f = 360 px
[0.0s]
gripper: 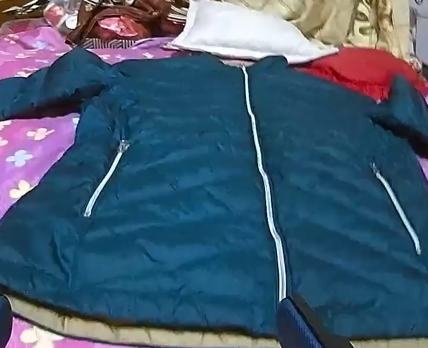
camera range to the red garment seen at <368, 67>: 88 centimetres
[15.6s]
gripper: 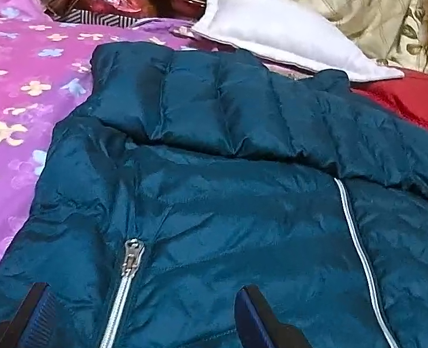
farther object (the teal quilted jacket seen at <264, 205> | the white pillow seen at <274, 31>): the white pillow
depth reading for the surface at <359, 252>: 26 centimetres
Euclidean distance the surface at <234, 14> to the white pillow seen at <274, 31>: 9 centimetres
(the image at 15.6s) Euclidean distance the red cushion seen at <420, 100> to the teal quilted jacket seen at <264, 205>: 54 centimetres
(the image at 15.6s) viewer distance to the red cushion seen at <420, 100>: 61 centimetres
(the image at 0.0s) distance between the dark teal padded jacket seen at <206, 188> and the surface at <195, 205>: 4 centimetres
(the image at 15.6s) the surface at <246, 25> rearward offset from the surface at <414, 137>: 23 centimetres
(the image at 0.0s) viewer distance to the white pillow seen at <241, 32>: 97 centimetres
